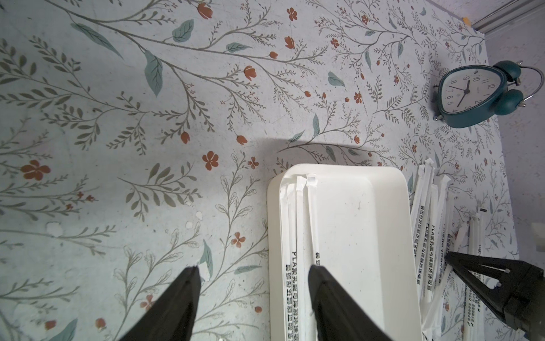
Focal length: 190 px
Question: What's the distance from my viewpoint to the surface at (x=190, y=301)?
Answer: 82 millimeters

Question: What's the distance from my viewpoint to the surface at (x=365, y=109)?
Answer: 286 millimeters

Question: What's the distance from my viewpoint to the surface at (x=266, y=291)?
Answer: 196 millimeters

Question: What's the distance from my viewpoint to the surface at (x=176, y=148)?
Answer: 177 millimeters

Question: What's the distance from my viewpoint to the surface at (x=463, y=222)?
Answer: 369 millimeters

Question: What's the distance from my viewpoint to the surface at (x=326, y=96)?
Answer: 257 millimeters

